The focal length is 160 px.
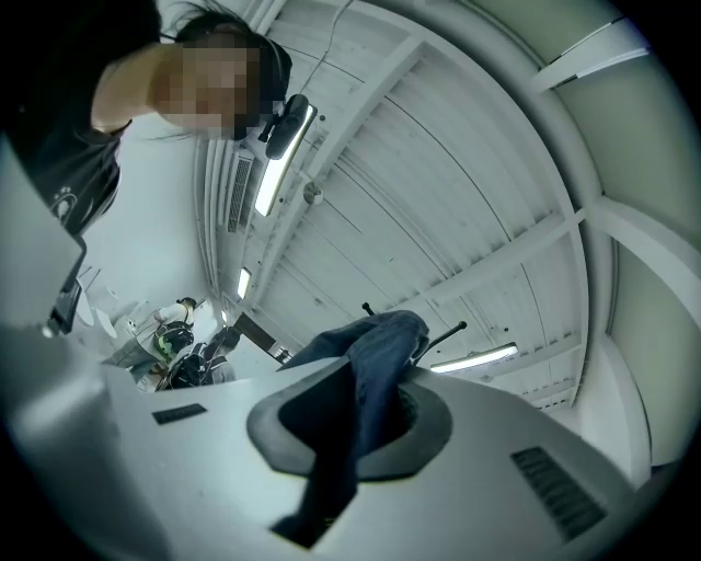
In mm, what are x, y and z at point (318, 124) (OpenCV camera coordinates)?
(-317, -1428, 1235)

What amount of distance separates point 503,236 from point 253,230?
10.758ft

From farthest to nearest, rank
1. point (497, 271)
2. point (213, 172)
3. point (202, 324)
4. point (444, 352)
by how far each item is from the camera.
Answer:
point (202, 324) → point (444, 352) → point (213, 172) → point (497, 271)

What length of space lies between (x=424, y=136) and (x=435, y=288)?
1490 mm

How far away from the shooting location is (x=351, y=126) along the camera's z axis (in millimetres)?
1061

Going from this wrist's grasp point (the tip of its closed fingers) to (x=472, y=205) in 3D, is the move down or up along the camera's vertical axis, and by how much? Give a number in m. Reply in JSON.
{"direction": "up", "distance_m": 0.662}

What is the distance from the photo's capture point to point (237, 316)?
4.917 meters

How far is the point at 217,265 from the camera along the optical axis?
3.294 m

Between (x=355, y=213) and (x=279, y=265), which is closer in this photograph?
(x=355, y=213)

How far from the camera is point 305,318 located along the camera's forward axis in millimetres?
3427

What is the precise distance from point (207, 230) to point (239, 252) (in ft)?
2.560

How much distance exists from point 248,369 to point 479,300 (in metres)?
2.655

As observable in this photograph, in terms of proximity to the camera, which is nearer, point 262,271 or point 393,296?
point 393,296

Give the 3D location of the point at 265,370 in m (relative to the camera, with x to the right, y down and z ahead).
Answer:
(-0.900, 1.000, 1.485)

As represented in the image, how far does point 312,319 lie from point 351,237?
213.1cm

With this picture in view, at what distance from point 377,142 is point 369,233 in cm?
89.1

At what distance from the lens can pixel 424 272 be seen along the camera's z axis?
176.5 centimetres

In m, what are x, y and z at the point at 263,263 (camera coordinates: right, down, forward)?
(-1.633, -0.219, 2.860)

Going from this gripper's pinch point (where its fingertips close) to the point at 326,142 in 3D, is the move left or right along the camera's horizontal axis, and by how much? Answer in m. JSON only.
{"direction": "left", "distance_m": 0.196}

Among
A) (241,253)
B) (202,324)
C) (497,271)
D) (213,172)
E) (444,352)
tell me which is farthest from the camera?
(202,324)

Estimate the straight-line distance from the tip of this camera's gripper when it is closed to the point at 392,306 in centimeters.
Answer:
224.1

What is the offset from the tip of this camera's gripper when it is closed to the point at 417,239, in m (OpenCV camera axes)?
(0.671, -0.414, 1.479)

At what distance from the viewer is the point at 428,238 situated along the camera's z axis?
1.537 meters

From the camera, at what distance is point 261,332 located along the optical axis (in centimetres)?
468.7

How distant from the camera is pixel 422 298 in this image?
1828mm

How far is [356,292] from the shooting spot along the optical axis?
2.355m
